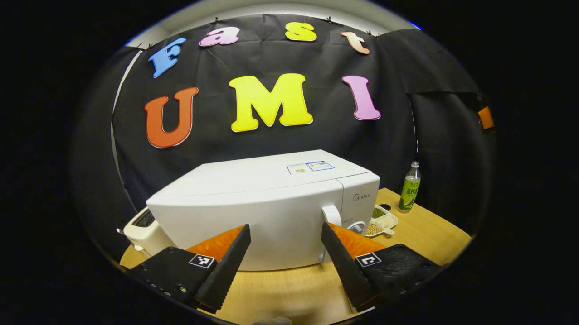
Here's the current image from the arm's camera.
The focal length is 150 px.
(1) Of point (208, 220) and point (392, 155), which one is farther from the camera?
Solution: The farther one is point (392, 155).
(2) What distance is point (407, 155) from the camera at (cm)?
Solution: It's roughly 60 centimeters from the lens.
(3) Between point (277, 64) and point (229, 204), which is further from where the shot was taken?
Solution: Point (277, 64) is farther.
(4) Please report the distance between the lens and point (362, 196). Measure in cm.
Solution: Looks like 19 centimeters.
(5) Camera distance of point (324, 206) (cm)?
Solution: I'd say 19 centimeters.
